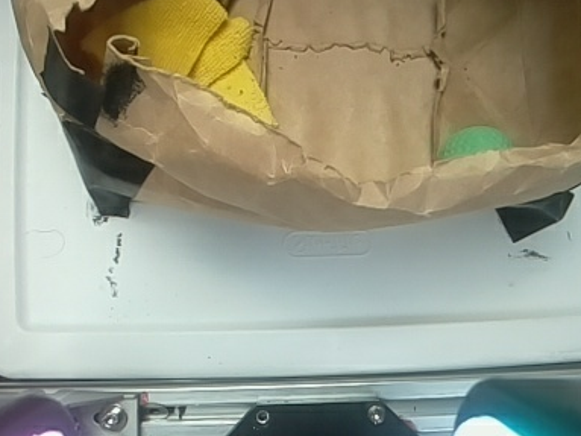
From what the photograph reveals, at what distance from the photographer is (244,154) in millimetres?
163

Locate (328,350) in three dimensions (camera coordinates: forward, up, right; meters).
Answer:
(0.282, -0.074, 0.022)

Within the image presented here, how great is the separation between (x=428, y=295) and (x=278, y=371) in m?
0.096

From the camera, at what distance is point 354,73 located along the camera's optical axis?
0.992ft

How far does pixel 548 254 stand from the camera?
0.971 feet

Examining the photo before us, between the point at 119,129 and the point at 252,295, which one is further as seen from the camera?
the point at 252,295

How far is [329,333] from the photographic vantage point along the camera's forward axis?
0.283 m

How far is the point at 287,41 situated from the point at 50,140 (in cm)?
15.2

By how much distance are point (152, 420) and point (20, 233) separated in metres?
0.134

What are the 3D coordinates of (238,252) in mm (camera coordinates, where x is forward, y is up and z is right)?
(286, -20, -29)

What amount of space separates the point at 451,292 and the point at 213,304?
0.136 meters

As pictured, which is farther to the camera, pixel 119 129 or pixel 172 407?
pixel 172 407

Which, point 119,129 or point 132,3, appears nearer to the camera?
point 119,129

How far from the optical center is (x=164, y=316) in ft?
0.917

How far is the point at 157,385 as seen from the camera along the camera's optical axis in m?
0.276

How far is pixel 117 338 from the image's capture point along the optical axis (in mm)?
276

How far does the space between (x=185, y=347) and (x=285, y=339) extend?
5.7 centimetres

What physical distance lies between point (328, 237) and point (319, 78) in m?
0.094

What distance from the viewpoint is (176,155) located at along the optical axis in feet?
0.554

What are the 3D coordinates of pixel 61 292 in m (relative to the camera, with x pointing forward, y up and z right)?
(0.278, -0.042, -0.132)

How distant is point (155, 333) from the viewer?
27.7cm
